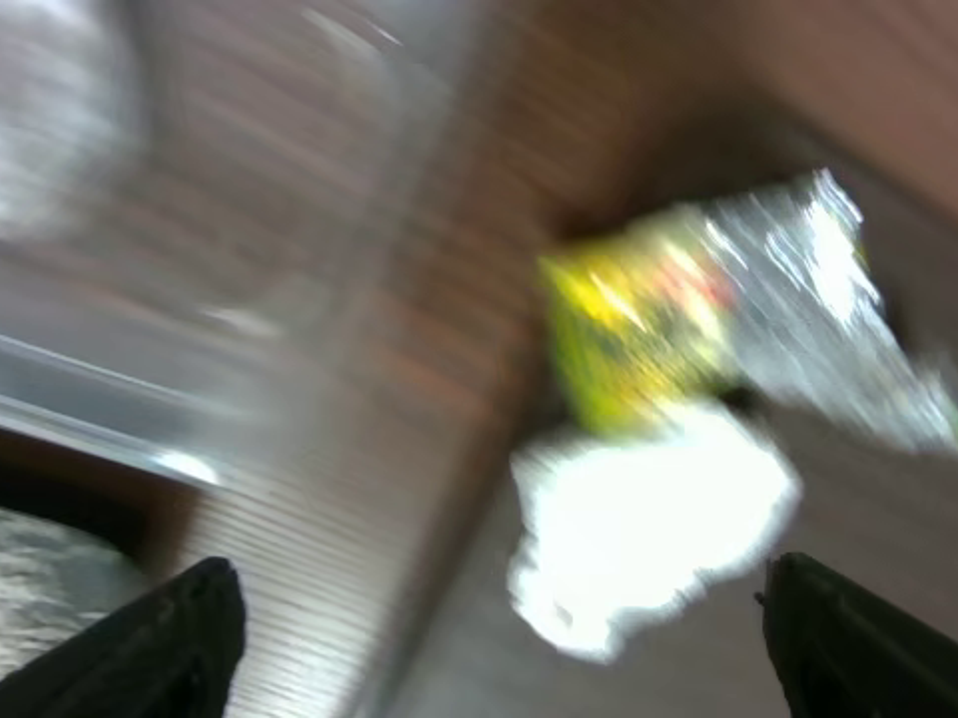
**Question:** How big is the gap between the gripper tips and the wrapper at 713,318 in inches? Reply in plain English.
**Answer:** The distance separating the wrapper at 713,318 from the fingertips is 5.5 inches.

